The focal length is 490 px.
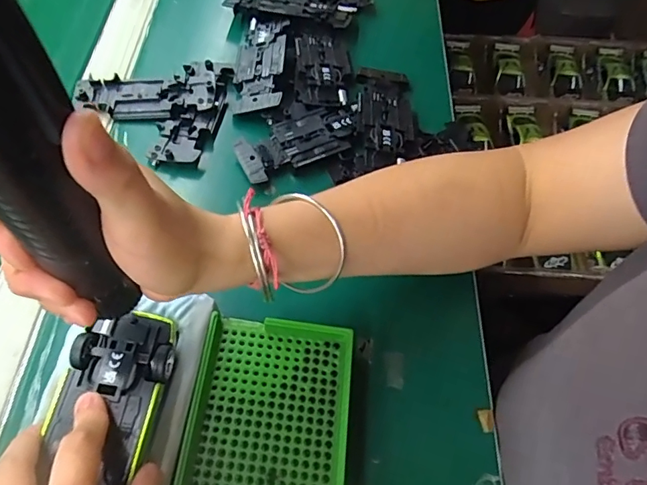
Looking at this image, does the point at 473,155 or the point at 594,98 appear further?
the point at 594,98

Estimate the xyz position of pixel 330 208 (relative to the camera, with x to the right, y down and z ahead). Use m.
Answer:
(0.003, -0.018, 0.268)

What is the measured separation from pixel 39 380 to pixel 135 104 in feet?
0.794

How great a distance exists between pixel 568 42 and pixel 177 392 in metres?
0.838

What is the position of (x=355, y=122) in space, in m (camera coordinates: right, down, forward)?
(0.026, -0.102, 0.418)

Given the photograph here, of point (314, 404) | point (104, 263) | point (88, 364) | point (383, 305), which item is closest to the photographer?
point (104, 263)

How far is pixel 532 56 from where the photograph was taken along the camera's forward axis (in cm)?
83.5

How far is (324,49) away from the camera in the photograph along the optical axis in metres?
0.460

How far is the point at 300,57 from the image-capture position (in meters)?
0.453

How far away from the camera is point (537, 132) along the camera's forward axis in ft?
2.391

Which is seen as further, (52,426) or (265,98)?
(265,98)

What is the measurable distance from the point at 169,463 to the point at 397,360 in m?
0.155

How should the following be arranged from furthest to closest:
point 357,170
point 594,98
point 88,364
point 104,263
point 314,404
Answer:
1. point 594,98
2. point 357,170
3. point 314,404
4. point 88,364
5. point 104,263

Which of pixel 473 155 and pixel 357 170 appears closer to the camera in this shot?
pixel 473 155

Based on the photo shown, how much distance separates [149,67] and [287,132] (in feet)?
1.758

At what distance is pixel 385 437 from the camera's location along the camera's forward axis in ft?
1.006

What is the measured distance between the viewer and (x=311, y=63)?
0.447 metres

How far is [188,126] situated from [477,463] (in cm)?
33.0

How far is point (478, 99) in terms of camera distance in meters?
0.752

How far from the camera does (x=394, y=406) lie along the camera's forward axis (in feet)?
1.041

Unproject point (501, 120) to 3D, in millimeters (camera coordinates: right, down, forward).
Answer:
(258, -177, 733)

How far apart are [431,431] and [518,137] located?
539 mm

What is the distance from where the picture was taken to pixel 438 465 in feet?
0.992
